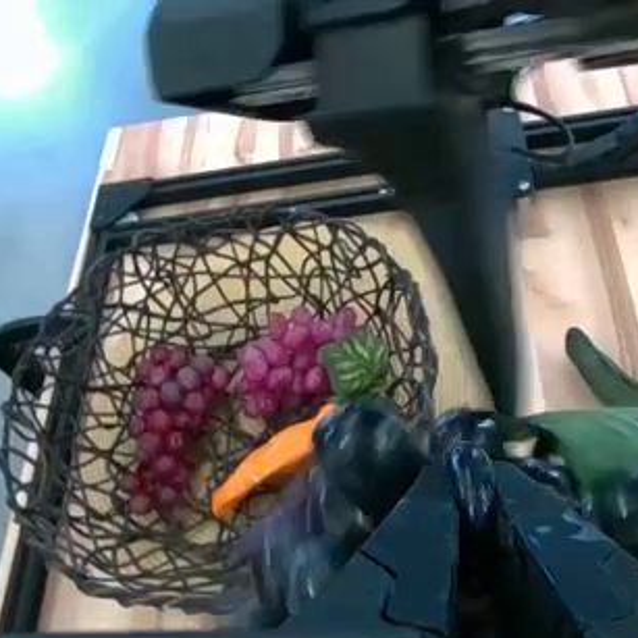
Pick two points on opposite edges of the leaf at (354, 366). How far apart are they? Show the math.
Real size: about 4.8 cm
Opposite edges: (330, 376), (388, 353)
Apparent size = sqrt((388 - 330)^2 + (376 - 353)^2) = 62 px
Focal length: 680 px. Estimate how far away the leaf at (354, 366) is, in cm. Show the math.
Distance = focal length * real size / apparent size = 680 * 4.8 / 62 = 52.6 cm
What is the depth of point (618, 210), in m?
0.618
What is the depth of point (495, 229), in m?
0.141
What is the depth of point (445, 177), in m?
0.133
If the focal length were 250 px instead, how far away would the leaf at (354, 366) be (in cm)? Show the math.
Distance = focal length * real size / apparent size = 250 * 4.8 / 62 = 19.4 cm
